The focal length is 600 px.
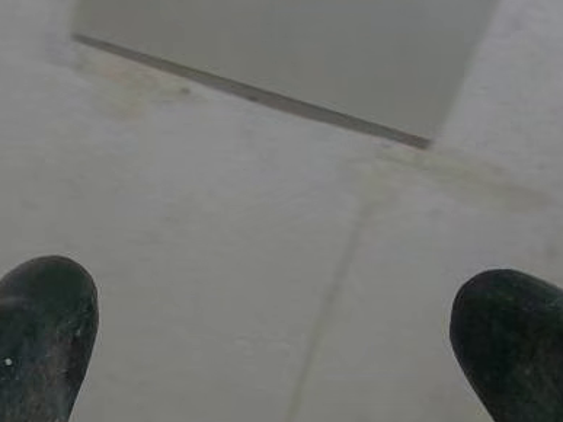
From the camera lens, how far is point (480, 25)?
17.49 inches

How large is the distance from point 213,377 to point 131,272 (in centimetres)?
13.6

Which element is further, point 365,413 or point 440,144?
point 365,413

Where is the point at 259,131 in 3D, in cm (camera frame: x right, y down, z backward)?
(-1.7, -6.1, -46.3)

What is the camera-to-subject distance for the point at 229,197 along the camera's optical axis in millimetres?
484

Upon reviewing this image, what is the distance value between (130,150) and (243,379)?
24.7 cm

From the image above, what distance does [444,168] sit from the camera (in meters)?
0.488

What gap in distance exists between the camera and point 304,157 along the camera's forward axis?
475 mm

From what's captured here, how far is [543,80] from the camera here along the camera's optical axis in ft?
1.531

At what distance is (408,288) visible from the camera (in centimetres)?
53.3

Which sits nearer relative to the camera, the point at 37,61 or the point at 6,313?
the point at 6,313

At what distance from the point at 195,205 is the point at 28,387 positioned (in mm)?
419

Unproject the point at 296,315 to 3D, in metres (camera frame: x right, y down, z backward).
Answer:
(0.013, 0.095, -0.536)

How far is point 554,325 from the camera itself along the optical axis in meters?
0.081

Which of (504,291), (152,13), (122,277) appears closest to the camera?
(504,291)

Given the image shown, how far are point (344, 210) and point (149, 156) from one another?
0.166m

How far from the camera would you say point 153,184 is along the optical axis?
47.4cm

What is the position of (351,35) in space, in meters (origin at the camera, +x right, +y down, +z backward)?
(0.050, -0.127, -0.438)

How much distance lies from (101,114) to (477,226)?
12.73 inches

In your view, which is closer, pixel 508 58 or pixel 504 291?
pixel 504 291

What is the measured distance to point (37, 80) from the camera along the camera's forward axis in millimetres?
435

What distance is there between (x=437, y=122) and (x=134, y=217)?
254 millimetres

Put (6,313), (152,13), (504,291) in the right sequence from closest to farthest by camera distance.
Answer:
(6,313) < (504,291) < (152,13)
